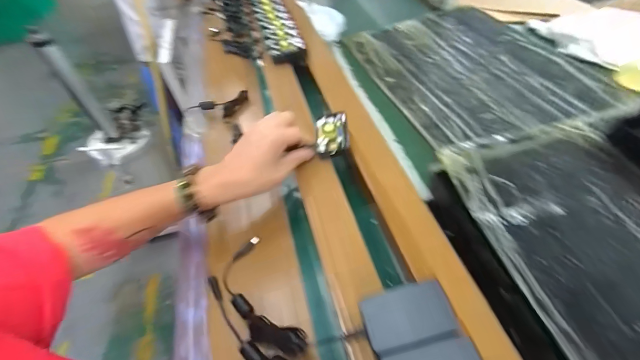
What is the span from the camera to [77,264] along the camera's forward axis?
1.082 feet

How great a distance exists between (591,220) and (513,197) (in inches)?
2.60

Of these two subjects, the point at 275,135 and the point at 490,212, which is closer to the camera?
the point at 490,212

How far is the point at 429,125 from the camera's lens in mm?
510

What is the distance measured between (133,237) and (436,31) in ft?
2.391

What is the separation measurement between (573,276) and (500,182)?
10.3 centimetres

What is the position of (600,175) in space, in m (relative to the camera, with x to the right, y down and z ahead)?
(0.295, -0.005, 0.315)

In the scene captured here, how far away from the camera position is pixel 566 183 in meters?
0.309

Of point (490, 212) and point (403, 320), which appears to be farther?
point (490, 212)

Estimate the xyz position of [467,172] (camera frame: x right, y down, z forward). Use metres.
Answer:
(0.159, -0.008, 0.322)

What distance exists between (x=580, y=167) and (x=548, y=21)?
1.851 feet

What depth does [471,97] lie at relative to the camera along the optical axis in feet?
1.787

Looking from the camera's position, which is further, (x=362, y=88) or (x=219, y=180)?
(x=362, y=88)

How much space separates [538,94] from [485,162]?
314mm

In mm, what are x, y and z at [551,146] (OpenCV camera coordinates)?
(263, -38, 340)

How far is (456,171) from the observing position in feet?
1.061

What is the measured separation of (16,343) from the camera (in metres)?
0.231

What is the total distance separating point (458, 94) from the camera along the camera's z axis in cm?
54.9

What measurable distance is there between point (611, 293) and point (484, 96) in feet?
1.289

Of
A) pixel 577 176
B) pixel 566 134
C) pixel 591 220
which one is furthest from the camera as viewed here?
pixel 566 134

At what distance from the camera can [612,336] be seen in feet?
0.731

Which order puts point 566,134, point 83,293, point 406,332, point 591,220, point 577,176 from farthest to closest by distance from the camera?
point 83,293
point 566,134
point 577,176
point 591,220
point 406,332

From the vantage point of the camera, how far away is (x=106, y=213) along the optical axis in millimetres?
325
